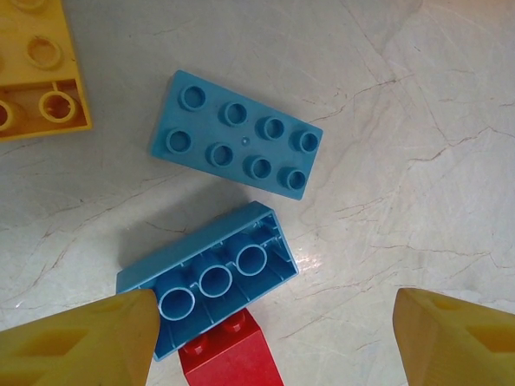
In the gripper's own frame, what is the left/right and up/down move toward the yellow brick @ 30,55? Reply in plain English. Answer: In the gripper's frame, pointing the fingers straight at the yellow brick @ 30,55 calls for a shift of 0.07 m left and 0.06 m up.
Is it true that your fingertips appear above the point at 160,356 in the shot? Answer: Yes.
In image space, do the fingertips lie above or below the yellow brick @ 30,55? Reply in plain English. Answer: The fingertips appear below the yellow brick @ 30,55 in the picture.
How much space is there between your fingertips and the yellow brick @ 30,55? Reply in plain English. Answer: From the fingertips, the distance to the yellow brick @ 30,55 comes to 0.10 m.
